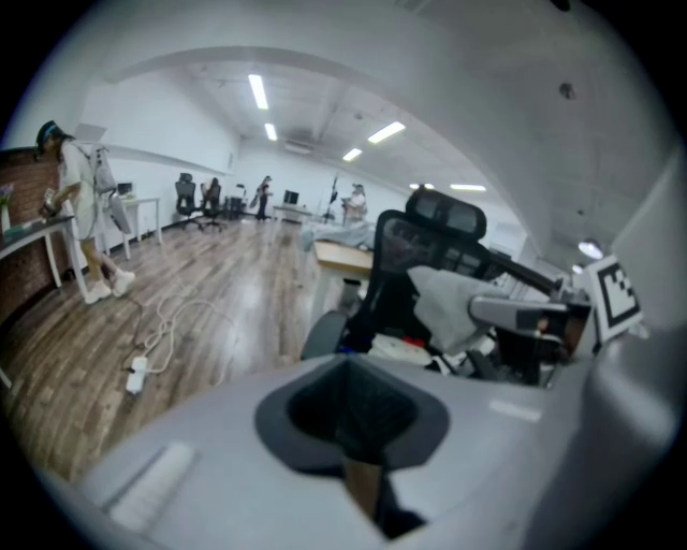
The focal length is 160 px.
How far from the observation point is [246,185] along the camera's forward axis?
178.47 inches

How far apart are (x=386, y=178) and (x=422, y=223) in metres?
5.53

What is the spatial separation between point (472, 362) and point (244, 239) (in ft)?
11.89

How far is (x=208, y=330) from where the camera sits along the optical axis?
3.019 ft

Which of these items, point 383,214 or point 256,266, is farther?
point 256,266

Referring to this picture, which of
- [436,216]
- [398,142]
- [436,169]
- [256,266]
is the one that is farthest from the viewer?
[436,169]

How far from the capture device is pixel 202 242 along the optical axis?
220.4 cm

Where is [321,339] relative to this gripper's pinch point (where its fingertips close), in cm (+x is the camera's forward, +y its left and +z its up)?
(28.2, 6.9, -11.0)

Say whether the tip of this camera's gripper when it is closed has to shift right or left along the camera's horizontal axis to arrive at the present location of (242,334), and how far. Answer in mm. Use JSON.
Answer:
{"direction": "left", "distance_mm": 749}

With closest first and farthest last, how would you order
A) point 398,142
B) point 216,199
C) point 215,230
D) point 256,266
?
point 256,266, point 216,199, point 215,230, point 398,142

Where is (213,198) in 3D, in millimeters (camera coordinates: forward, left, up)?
(2537, 2679, 1580)

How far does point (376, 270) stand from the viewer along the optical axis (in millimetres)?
633

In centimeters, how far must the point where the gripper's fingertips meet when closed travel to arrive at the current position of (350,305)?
169.2

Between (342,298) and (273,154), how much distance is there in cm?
558.8

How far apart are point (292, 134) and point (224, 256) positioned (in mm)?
4755

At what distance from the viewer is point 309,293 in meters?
1.77

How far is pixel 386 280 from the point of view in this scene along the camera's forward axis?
2.068 ft

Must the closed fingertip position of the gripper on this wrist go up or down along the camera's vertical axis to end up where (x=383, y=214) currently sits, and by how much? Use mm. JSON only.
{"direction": "up", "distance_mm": 304}

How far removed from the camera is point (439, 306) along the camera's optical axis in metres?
0.18

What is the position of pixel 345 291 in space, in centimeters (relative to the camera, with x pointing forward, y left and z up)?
(167.5, 0.2, -16.4)

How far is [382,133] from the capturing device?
2.69 metres

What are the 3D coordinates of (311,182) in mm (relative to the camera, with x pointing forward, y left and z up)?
(4879, 1118, 3141)

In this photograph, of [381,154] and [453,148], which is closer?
[453,148]

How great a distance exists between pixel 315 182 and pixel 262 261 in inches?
157.73

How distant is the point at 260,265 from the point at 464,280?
2.28 meters

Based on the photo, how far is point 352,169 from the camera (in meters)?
4.90

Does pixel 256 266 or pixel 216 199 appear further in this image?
pixel 216 199
